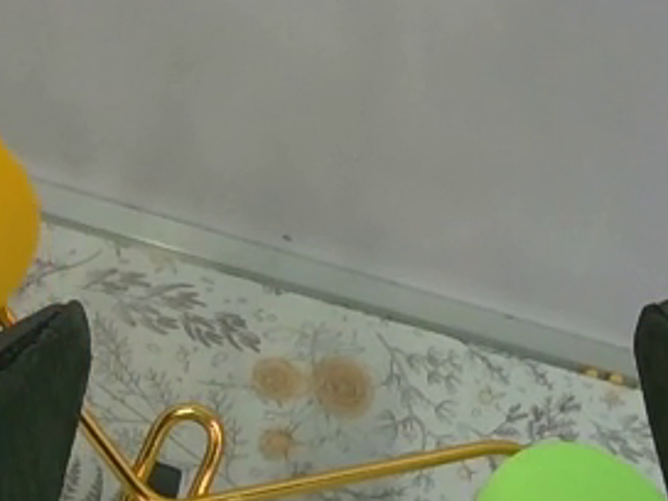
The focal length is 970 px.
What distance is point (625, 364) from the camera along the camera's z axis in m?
0.676

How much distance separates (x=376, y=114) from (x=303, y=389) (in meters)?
0.172

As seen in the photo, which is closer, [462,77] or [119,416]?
[462,77]

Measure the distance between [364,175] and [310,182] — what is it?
34 millimetres

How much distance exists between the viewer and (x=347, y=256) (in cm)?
63.8

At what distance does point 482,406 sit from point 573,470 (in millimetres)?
339

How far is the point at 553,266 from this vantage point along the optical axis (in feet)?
2.035

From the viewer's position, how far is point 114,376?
0.544 metres

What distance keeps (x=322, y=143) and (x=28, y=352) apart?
427mm

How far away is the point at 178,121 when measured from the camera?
0.543m

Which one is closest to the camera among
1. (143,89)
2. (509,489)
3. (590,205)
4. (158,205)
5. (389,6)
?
(509,489)

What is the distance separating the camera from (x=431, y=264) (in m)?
0.635

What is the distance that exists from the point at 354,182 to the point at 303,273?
0.083 metres

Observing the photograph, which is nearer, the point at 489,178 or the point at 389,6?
the point at 389,6

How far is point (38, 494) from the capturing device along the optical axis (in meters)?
0.129

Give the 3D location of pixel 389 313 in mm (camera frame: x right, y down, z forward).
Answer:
(36, 40, 629)

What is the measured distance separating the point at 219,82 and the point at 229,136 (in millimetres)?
45

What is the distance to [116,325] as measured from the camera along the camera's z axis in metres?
0.560

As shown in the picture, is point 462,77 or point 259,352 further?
point 259,352

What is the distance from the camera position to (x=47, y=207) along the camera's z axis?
1.923ft

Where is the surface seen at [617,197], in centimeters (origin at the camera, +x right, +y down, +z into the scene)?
(16.5, -3.1, 55.2)

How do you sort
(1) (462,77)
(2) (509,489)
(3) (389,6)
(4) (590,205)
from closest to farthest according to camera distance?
(2) (509,489), (3) (389,6), (1) (462,77), (4) (590,205)

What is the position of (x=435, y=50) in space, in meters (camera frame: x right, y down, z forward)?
(0.051, -0.099, 0.471)
